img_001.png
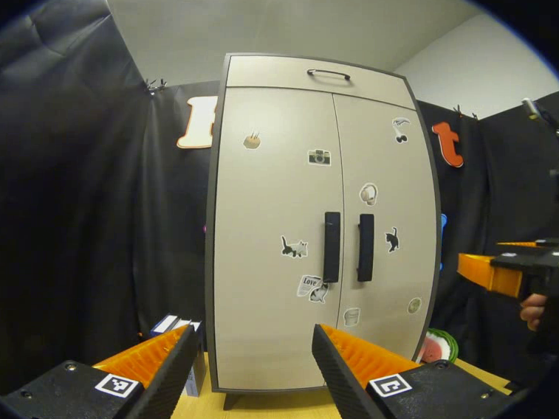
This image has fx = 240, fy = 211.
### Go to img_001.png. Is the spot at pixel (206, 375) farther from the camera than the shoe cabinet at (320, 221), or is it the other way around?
I'd go with the spot at pixel (206, 375).

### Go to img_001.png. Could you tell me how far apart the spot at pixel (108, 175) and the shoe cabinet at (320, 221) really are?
roughly 66.2 cm

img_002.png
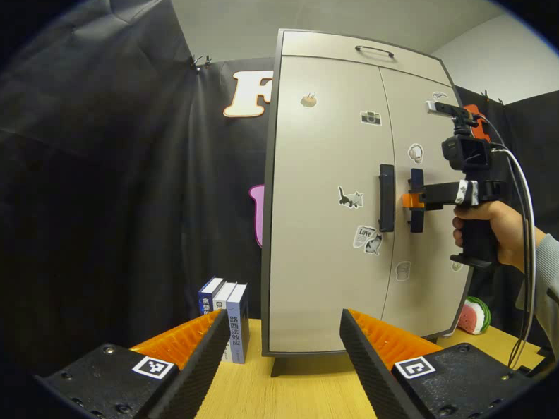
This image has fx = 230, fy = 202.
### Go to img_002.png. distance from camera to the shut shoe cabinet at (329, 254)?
Approximately 41.3 cm.

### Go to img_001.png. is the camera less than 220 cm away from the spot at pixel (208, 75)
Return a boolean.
true

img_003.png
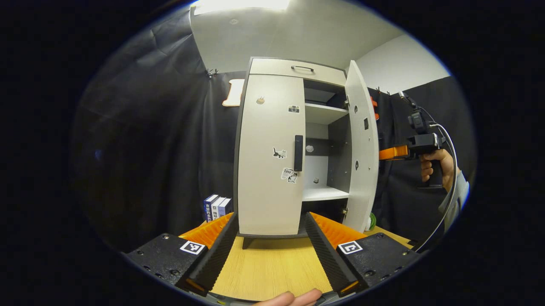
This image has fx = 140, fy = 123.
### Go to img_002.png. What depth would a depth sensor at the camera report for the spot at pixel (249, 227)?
I'd say 86.1 cm.

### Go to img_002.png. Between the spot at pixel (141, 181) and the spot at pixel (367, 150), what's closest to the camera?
the spot at pixel (367, 150)

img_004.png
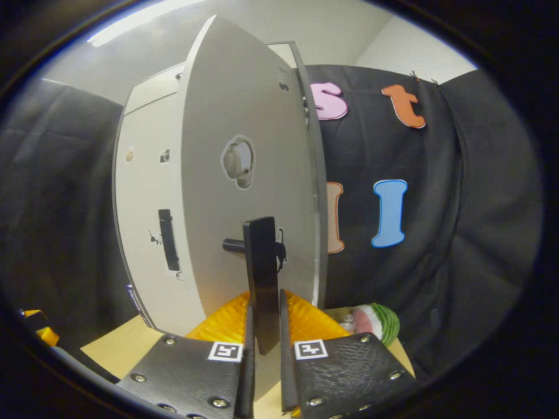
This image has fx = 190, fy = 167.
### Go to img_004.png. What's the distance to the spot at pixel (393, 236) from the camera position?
Somewhere near 68.5 cm.

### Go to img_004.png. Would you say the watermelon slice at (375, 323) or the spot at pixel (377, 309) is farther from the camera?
The spot at pixel (377, 309) lies farther out.

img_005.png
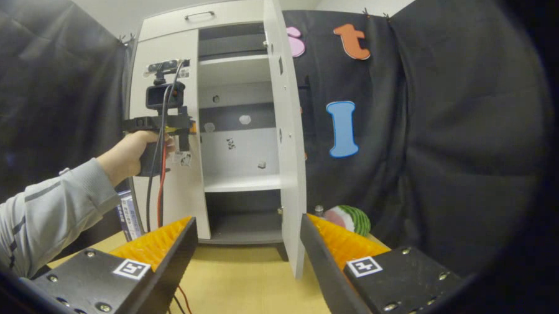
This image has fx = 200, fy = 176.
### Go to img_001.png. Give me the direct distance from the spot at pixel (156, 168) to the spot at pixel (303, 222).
~70.3 cm

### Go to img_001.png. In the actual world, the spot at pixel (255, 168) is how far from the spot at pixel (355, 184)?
I'd say 19.9 cm.

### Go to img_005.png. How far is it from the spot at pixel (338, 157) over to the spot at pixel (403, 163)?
approx 42.8 cm

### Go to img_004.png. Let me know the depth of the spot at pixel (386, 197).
Close to 66.2 cm.

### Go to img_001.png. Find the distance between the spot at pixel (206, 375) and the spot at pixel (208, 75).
Estimated: 142.1 cm.

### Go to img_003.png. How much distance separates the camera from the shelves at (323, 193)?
Close to 58.4 cm.

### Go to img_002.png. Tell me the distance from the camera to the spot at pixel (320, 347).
The camera is 41.8 cm from the spot at pixel (320, 347).

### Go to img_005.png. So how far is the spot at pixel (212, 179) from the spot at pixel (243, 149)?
Just about 22.3 cm.

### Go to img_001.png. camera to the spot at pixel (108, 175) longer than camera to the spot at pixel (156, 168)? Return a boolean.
false

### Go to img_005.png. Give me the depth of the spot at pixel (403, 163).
The depth is 101.4 cm.

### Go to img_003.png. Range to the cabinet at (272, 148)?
48.9 cm from the camera.

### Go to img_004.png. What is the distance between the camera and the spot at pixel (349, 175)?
It's 67.1 cm away.

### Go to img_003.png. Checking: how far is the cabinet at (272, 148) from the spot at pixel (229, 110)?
63.7 cm

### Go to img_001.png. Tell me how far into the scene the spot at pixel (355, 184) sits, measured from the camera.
It's 45.5 cm away.

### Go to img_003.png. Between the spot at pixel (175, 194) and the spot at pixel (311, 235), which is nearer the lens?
Closer: the spot at pixel (311, 235)

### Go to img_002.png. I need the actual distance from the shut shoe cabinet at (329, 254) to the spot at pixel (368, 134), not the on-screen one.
roughly 28.6 cm

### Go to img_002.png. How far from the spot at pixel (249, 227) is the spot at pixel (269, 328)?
I'd say 49.8 cm.

